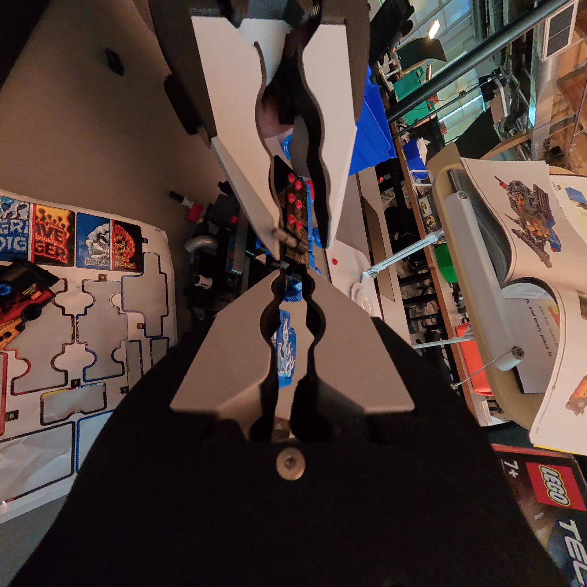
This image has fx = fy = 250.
What depth does the camera see the spot at pixel x=186, y=338 at, in centimeters? 8.4 cm
What depth does the camera see the blue bin near x=371, y=136 at, in centimeters? 44.2 cm
What depth does the camera see the dark chassis near x=216, y=254 at, in centimeters? 16.3 cm
What depth does the camera see the sticker sheet near x=95, y=320 at, in centimeters? 13.6 cm
What depth does the camera see the red-pinned beam near x=295, y=209 at, in centimeters? 15.3 cm
What depth does the camera see the white flame sticker near x=285, y=346 at, in centimeters? 16.4 cm
Between the spot at pixel x=437, y=167 and the red-pinned beam near x=295, y=209, how far is it, in centimeters? 228.3 cm
